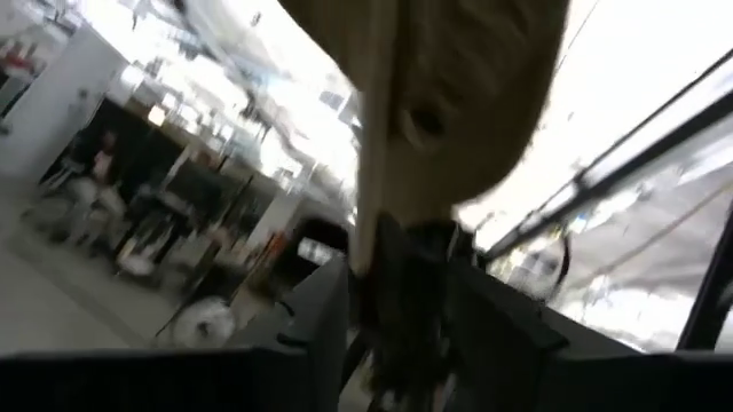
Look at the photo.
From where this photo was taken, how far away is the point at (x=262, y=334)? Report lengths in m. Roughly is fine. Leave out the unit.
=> 0.06
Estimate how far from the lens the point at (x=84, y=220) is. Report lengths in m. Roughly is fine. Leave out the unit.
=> 3.36
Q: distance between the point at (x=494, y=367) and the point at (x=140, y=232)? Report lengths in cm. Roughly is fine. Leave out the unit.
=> 398
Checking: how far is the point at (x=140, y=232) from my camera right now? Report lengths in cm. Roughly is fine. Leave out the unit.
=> 341
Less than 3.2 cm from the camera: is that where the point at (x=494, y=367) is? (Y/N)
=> N
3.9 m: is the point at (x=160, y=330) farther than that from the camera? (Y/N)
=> N
